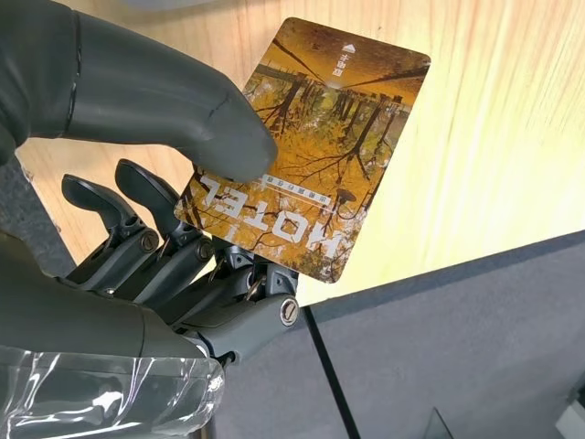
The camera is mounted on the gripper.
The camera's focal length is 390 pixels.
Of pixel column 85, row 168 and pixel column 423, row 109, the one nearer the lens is pixel column 85, row 168.
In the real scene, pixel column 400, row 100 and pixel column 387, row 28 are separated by 62 mm, point to point.
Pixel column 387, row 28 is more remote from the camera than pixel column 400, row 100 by 43 mm.
